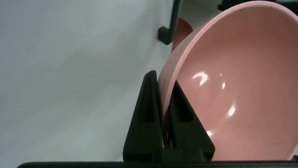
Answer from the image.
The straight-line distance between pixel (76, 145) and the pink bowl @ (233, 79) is 239 mm.
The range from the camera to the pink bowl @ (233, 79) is 171 mm.
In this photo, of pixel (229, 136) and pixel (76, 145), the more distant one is pixel (76, 145).
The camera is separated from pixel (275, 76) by 157 mm.
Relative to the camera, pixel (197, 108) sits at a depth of 169 mm.
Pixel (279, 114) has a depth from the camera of 159 mm.
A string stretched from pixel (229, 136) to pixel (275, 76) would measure 80 mm.
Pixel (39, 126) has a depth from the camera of 150 mm.
